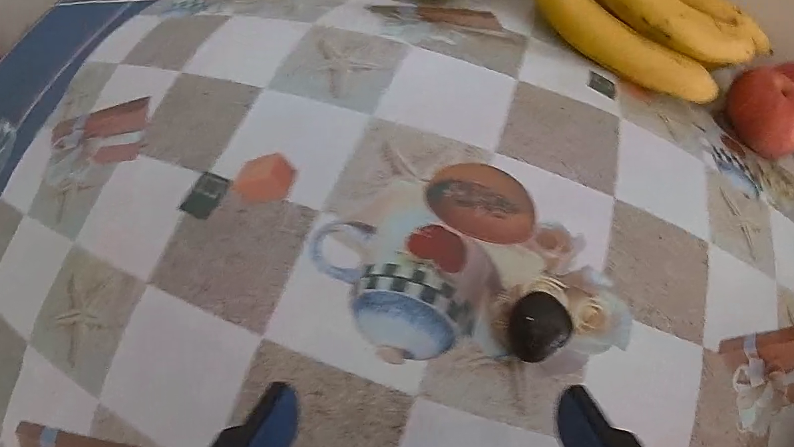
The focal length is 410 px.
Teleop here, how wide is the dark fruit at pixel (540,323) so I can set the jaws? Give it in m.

Around 0.027 m across.

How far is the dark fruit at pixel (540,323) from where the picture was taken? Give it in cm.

14.8 cm.

